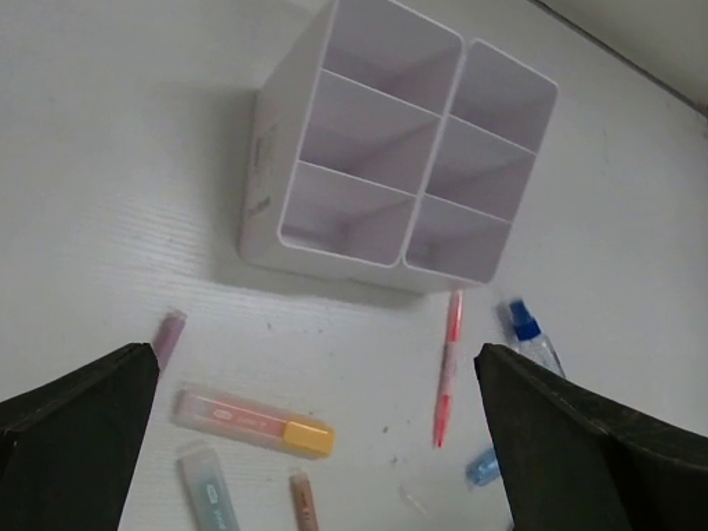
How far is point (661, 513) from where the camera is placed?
0.066 metres

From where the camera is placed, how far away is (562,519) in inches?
3.76

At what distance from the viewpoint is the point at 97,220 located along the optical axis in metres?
0.345

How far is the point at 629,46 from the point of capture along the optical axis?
0.730m

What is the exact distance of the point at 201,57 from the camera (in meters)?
0.405

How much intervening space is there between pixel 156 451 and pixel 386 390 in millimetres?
187

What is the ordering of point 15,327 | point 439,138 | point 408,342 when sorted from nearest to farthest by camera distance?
1. point 15,327
2. point 439,138
3. point 408,342

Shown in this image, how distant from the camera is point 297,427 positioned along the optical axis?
0.379 meters

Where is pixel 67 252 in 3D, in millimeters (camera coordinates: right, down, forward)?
(-179, -8, 332)

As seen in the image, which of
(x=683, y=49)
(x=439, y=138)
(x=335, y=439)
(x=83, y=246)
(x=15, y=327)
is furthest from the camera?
(x=683, y=49)

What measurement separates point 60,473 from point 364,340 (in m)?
0.350

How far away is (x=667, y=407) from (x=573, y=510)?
0.680m

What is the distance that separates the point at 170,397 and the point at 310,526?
5.44 inches

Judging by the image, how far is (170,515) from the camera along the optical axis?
0.336 m

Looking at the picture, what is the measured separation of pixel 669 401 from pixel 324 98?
1.928 ft

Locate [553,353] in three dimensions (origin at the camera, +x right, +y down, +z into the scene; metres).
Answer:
(0.193, 0.085, 0.524)

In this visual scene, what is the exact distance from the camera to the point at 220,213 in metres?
0.392

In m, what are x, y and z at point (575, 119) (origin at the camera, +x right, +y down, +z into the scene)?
(0.261, -0.172, 0.653)

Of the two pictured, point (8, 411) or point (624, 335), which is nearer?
point (8, 411)

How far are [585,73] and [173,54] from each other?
1.673 feet

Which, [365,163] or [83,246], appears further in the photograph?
[365,163]

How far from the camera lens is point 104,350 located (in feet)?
1.092

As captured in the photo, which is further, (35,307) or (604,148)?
(604,148)
